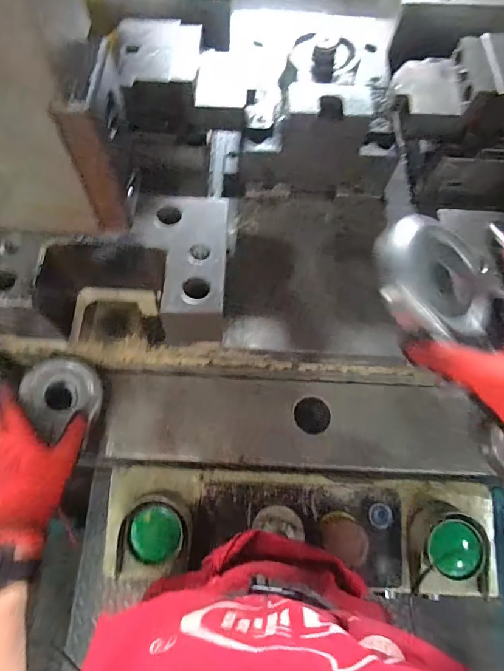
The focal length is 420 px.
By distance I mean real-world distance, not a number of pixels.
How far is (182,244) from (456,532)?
0.518 m

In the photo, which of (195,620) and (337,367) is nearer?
(195,620)

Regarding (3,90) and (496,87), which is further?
(496,87)

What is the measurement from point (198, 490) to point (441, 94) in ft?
1.856

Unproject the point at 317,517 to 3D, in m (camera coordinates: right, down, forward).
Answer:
(0.081, 0.229, 0.566)

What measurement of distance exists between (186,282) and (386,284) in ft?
0.587

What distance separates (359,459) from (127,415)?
1.031ft

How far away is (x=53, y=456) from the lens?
42.1cm

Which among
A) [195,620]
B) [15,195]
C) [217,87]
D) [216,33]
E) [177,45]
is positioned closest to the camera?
[15,195]

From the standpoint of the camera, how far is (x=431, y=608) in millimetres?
1356

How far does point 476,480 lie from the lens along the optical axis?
1.920 ft

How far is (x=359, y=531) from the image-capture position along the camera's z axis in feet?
1.832

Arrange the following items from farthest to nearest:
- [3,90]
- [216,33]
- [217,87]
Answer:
[216,33] > [217,87] > [3,90]

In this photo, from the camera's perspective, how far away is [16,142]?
19.9 centimetres

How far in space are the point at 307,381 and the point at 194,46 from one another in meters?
0.433

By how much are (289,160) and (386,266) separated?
26.1 cm

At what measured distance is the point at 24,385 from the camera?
504 mm

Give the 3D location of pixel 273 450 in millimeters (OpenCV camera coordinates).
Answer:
(26, 151, 583)

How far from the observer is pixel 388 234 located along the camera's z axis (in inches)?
12.85

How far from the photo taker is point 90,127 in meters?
0.196

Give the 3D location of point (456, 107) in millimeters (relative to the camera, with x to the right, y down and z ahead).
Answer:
(234, -265, 487)

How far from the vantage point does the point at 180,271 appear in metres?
0.399

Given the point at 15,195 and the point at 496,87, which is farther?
the point at 496,87
